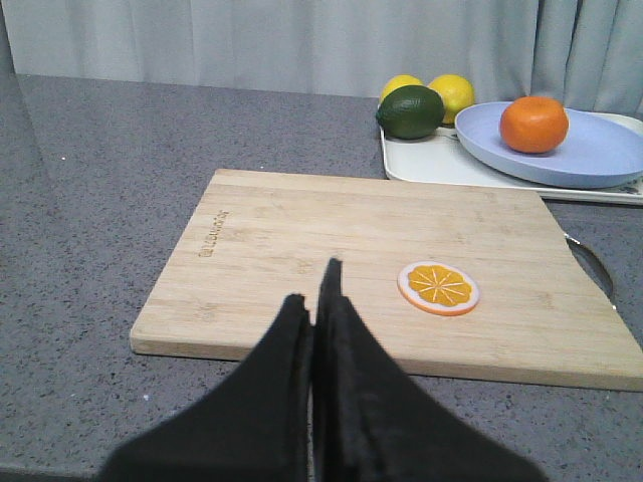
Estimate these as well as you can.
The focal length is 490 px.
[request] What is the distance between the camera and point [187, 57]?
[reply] Somewhere near 30.4in.
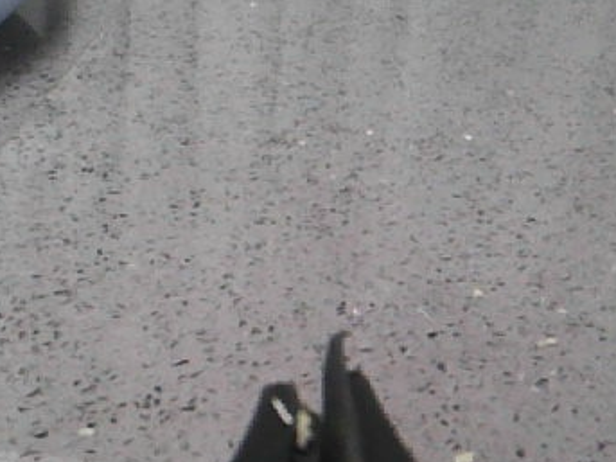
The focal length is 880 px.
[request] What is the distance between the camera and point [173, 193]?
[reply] Somewhere near 10.4in.
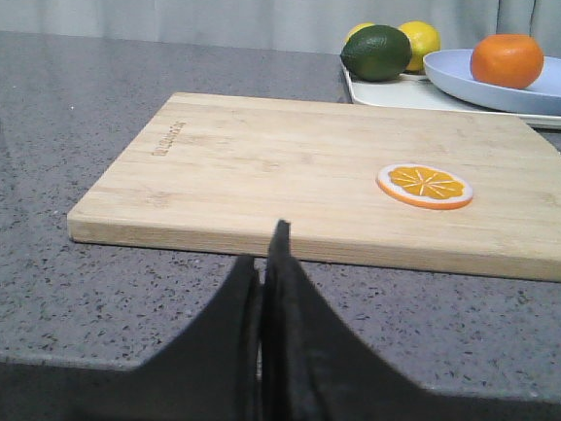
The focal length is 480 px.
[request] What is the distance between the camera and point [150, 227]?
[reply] Somewhere near 9.9in.
